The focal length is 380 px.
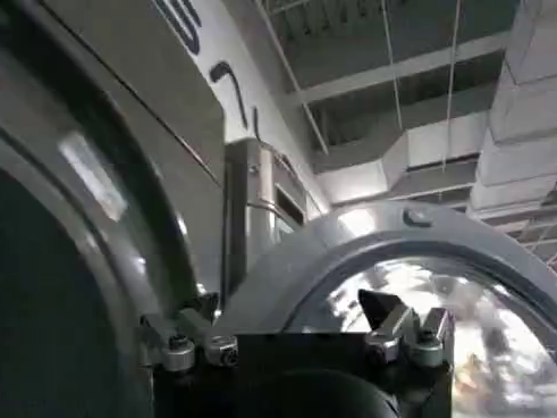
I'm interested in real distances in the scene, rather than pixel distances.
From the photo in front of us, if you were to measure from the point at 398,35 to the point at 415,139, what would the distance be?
5.736 feet

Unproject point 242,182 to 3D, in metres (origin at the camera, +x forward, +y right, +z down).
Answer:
(0.656, -0.064, -0.046)

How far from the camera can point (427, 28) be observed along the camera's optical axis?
446.1 cm

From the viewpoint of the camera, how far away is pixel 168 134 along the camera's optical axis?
41.3 cm

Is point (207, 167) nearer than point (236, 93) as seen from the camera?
Yes

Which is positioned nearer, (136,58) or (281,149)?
(136,58)

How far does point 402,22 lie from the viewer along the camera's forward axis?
182.06 inches

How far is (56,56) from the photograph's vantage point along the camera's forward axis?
28.1cm

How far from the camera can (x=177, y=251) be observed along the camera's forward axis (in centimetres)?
36.6

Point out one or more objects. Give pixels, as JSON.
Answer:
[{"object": "open dryer door", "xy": [444, 284]}]

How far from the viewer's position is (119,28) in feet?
1.168

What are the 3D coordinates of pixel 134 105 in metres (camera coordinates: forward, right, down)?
(0.359, -0.139, -0.100)

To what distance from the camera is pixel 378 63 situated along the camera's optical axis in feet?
14.890

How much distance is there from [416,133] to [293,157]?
87.64 inches

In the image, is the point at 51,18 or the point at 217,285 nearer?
the point at 51,18

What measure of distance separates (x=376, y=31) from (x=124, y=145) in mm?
5098

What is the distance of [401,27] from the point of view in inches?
181.28

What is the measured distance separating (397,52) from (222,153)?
15.025 ft
